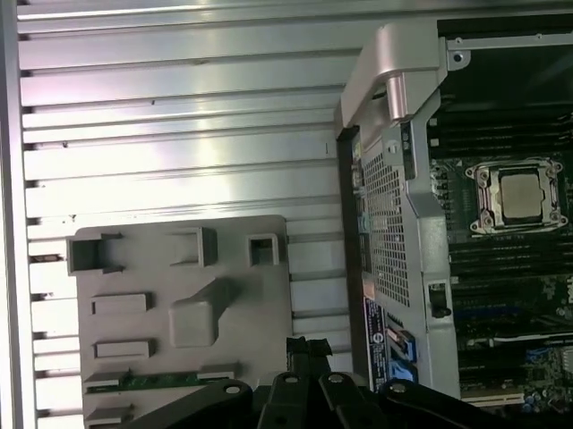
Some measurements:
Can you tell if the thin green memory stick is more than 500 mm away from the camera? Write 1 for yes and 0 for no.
0
